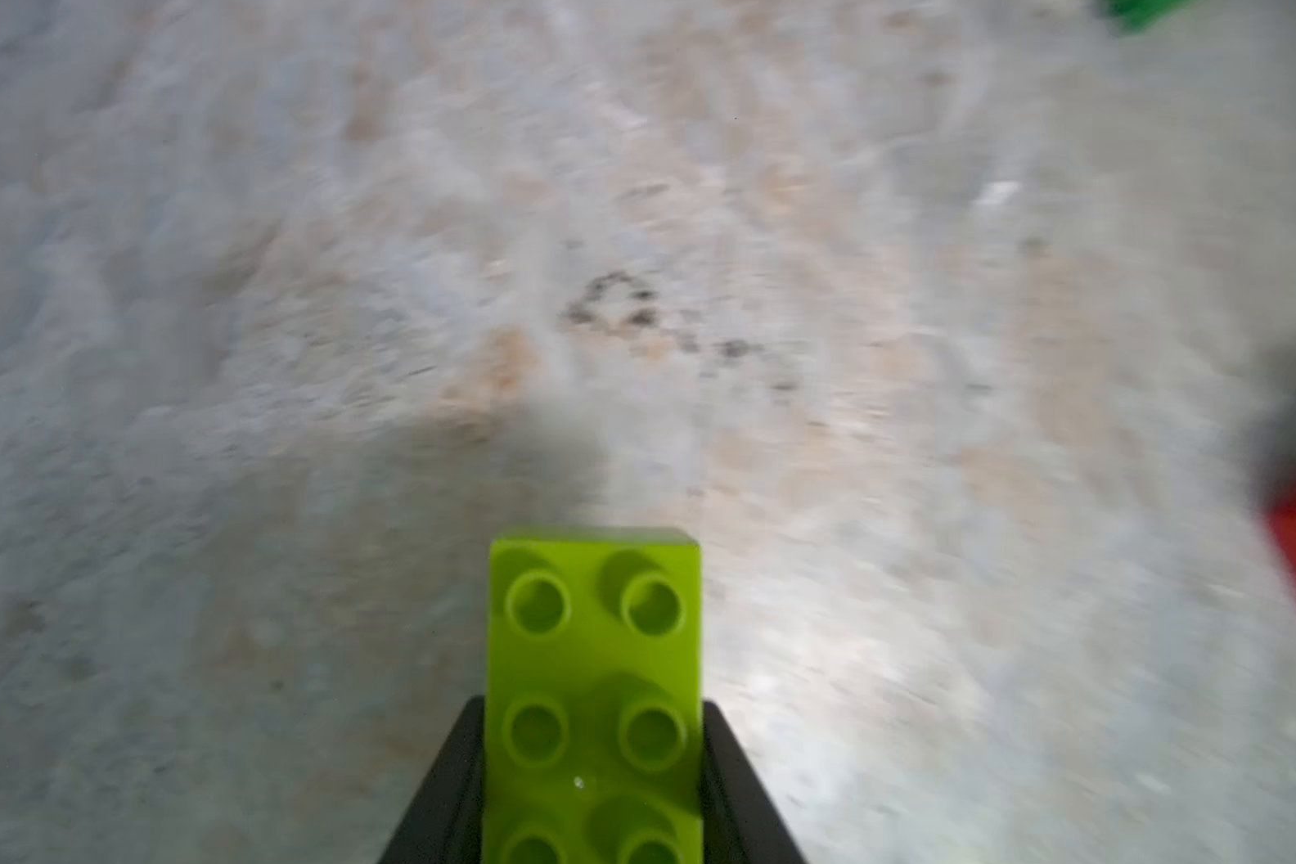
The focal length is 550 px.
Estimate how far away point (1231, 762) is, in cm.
14.0
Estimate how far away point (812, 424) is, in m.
0.130
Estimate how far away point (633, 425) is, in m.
0.123
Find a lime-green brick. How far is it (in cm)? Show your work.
Pixel: (591, 635)
Opposite edges: (486, 707), (700, 707)
Apparent size = 700 - 486 = 214 px
Actual size ~ 3.1 cm
Depth = focal length * actual size / apparent size = 550 * 3.1 / 214 = 8.0 cm
